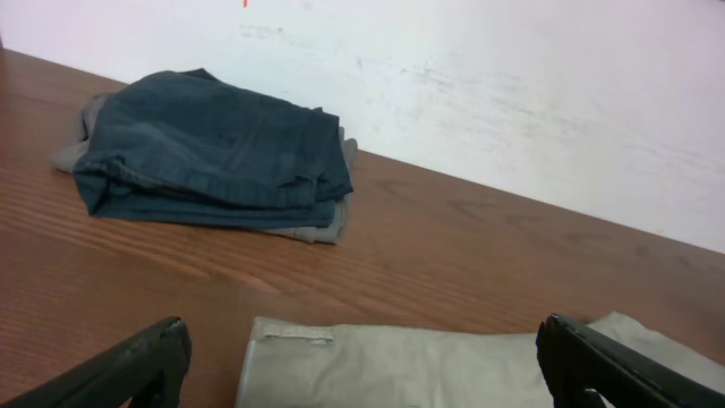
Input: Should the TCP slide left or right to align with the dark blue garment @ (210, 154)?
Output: Left, that's it.
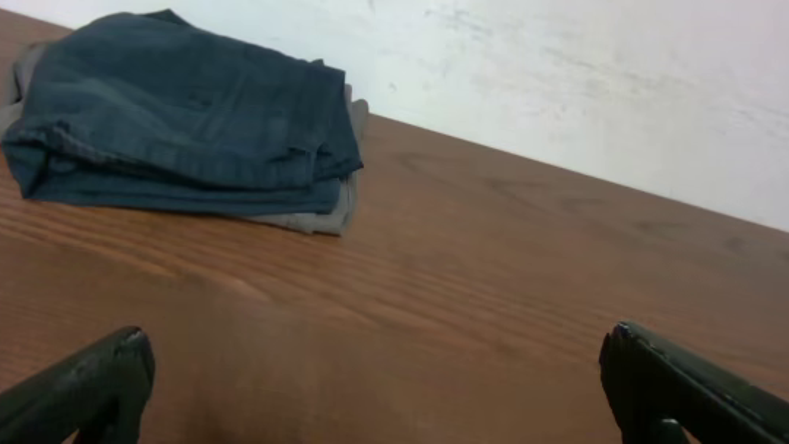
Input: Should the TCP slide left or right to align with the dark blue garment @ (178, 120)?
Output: Left, that's it.
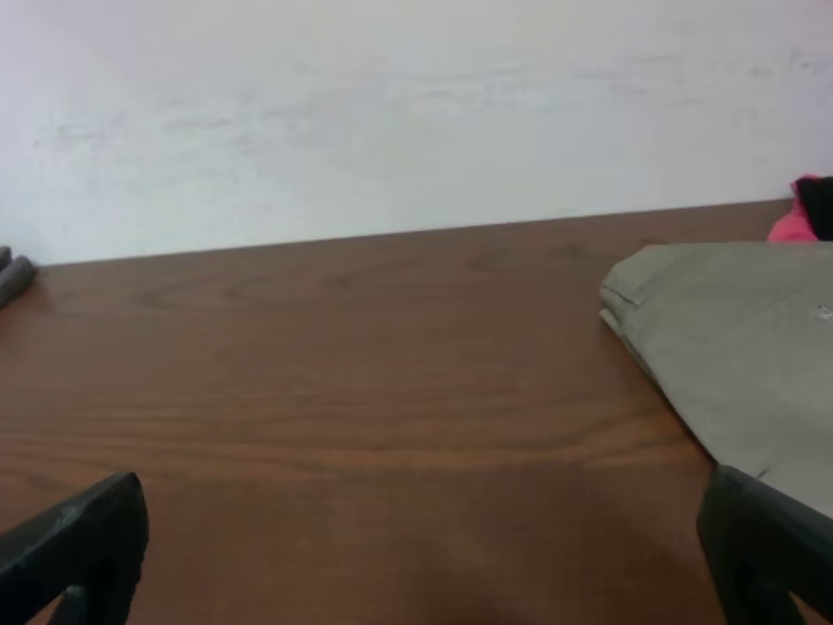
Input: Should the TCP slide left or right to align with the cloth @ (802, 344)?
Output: Right, that's it.
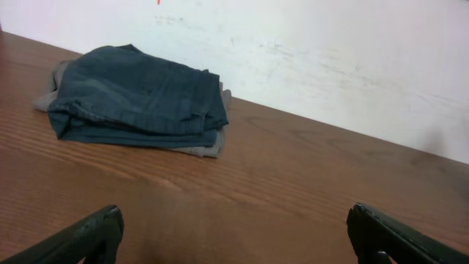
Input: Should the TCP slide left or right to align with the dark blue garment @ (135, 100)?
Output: Left, that's it.
